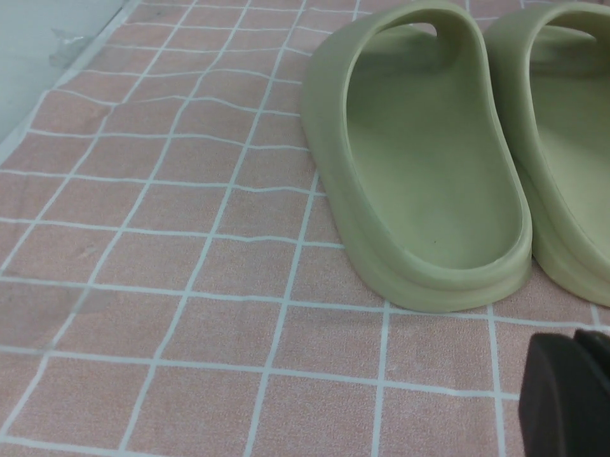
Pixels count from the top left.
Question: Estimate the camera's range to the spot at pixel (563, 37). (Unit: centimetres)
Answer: Approximately 37.1 centimetres

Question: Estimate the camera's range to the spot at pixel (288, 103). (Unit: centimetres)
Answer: Approximately 40.1 centimetres

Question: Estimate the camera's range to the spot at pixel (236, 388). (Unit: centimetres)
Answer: Approximately 24.3 centimetres

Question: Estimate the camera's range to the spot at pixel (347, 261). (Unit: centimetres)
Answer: Approximately 29.0 centimetres

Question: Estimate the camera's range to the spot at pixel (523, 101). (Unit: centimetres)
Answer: Approximately 29.6 centimetres

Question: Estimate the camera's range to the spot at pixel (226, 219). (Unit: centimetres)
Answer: Approximately 31.9 centimetres

